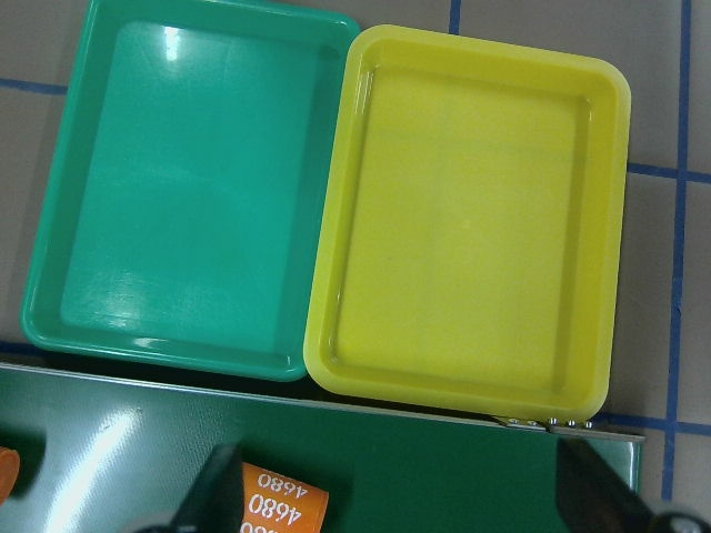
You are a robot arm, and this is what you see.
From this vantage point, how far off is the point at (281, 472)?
The distance from the camera to the point at (281, 472) comes out to 38.3 centimetres.
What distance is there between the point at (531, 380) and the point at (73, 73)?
A string stretched from the point at (531, 380) to the point at (73, 73) would measure 49.3 centimetres.
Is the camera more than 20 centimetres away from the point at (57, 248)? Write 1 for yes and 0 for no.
1
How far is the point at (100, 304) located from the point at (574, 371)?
The point at (574, 371) lies at a distance from the point at (100, 304) of about 42.2 centimetres.
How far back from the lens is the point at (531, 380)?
Relative to the camera, the point at (531, 380) sits at a depth of 46.3 centimetres.
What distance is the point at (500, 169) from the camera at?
Seen from the camera, the point at (500, 169) lies at a depth of 48.4 centimetres.
